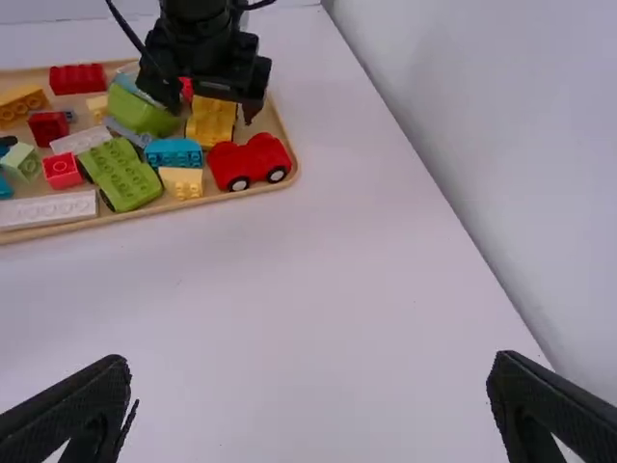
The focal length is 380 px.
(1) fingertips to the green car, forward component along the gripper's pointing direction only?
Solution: 33 centimeters
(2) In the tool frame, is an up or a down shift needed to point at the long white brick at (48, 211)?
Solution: Down
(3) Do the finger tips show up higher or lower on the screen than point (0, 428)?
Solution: Higher
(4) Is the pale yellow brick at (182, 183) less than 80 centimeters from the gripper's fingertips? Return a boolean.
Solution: True
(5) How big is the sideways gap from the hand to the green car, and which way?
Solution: Left: 21 centimeters
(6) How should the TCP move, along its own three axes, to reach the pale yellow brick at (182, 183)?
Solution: Left: 14 centimeters, down: 6 centimeters, forward: 33 centimeters
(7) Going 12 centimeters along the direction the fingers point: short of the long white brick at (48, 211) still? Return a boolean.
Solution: True
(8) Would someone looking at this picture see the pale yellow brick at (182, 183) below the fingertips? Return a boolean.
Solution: False
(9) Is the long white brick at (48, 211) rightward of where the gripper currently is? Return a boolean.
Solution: False
